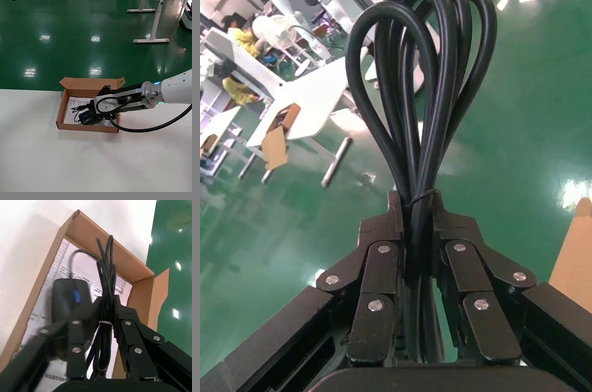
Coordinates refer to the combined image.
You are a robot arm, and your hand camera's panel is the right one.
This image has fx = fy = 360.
what depth is pixel (535, 90) at
I need it in centimeters. Answer in JSON.
Answer:
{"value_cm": 80.7}
Distance from camera: which is greater, pixel (575, 17) or pixel (581, 206)? Answer in JSON.
Answer:
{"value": "pixel (575, 17)"}
Which one is more in the foreground, pixel (558, 166) or pixel (590, 304)? Answer in JSON.
Answer:
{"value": "pixel (590, 304)"}
How far away does pixel (525, 108) sit from the point where this was shot, in centimeters? Answer in JSON.
Answer:
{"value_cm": 79.8}
please estimate depth for pixel (589, 290)
I need it in centimeters. Answer in JSON.
Answer:
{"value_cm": 53.9}
